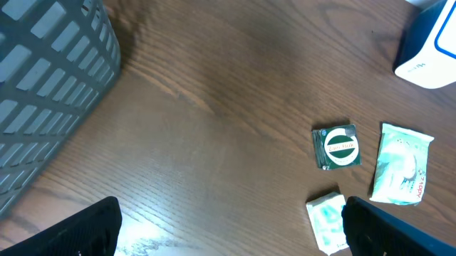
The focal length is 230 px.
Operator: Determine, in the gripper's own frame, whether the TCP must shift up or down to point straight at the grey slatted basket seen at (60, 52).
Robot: The gripper should go up.
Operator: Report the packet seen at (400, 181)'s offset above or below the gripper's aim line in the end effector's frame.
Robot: Move 156mm down.
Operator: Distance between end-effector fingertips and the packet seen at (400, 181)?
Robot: It measures 371mm.
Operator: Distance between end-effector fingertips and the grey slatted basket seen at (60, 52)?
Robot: It measures 177mm.
